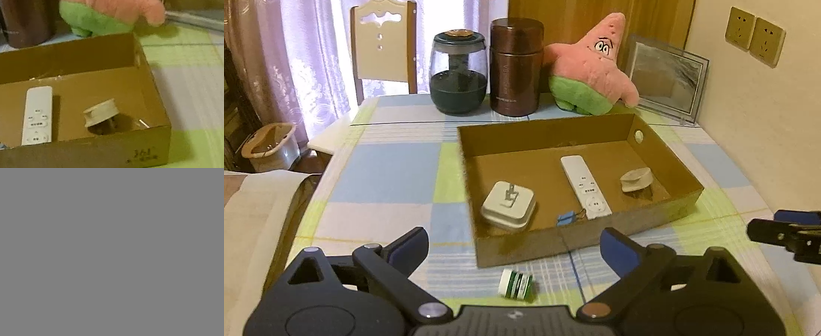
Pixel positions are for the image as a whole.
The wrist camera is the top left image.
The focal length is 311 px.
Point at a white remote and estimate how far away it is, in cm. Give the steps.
Position in the image: (37, 115)
Endpoints: (24, 115), (52, 116)
Size in the image = sqrt((52 - 24)^2 + (116 - 115)^2) = 28 px
True size ≈ 4.0 cm
Distance = focal length * true size / size in the image = 311 * 4.0 / 28 = 44.4 cm
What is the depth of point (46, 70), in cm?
50.3
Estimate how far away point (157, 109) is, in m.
0.35
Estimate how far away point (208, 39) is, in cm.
54.7
